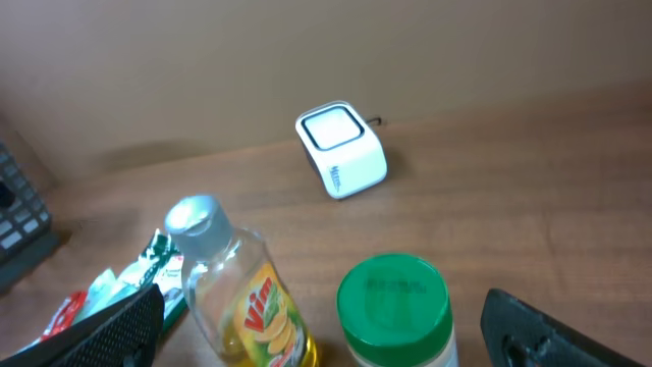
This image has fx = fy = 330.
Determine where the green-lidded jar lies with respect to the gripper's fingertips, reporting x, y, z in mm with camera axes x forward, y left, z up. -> (88, -40, -38)
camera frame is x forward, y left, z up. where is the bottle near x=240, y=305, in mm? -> (190, 47, -71)
